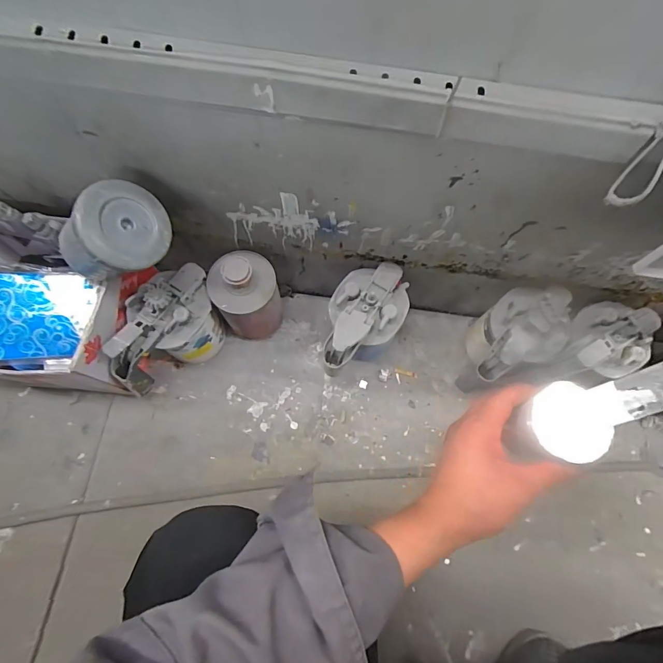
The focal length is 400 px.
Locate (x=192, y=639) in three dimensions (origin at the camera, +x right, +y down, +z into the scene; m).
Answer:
(-0.080, 0.177, 0.227)

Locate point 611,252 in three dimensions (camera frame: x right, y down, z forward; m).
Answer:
(0.360, -0.101, 0.509)

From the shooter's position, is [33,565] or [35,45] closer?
[35,45]

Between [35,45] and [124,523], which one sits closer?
[35,45]

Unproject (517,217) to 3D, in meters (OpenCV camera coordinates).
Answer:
(0.221, -0.135, 0.471)

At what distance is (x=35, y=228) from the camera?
497mm

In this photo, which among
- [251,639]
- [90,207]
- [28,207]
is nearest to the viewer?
[251,639]

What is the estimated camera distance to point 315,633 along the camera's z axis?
0.836 ft

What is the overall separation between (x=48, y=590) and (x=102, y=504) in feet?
0.514

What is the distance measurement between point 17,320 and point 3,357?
0.055m

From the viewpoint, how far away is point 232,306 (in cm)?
57.2

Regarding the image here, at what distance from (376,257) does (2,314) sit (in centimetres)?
55.4

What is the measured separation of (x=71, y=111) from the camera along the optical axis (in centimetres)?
38.7

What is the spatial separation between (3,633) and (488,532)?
73.9cm

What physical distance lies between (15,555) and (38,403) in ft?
0.749

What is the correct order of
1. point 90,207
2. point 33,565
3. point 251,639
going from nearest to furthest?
point 251,639, point 90,207, point 33,565

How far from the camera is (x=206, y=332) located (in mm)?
605

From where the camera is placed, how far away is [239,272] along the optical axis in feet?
1.775

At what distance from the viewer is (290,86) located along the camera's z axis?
1.013ft

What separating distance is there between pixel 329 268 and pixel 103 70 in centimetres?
38.9

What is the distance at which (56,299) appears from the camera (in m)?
0.598

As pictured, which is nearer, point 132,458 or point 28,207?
point 28,207

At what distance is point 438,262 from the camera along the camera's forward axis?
22.93 inches
